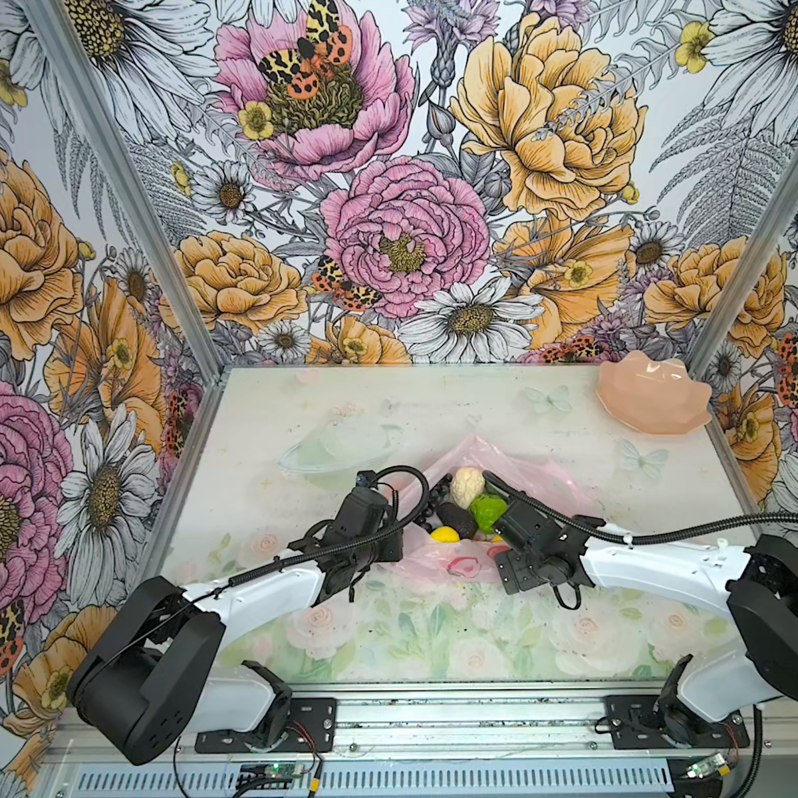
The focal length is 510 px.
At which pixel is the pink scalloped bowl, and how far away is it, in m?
(653, 397), 1.138 m
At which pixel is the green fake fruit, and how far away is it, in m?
(485, 508), 0.916 m
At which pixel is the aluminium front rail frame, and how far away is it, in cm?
(377, 724), 76.9 cm
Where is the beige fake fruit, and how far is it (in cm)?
(463, 486), 95.9 cm
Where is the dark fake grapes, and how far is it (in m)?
(430, 503), 0.957 m
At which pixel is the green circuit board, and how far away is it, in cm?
(279, 769), 72.2 cm
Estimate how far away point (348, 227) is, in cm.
99.9
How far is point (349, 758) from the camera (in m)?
0.731
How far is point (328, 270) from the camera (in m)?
1.074
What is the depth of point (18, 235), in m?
0.686
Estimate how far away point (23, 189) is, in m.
0.694
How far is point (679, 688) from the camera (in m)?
0.642
